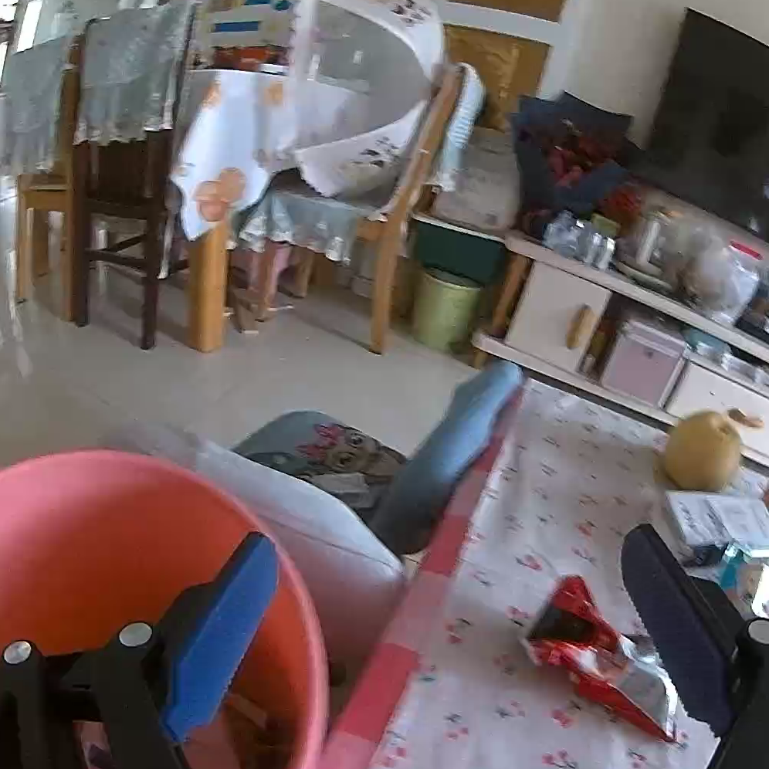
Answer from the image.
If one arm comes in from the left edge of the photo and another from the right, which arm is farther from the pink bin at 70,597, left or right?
Right.
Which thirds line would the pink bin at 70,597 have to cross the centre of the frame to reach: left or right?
Right.
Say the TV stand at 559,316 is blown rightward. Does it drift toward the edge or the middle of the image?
The edge.
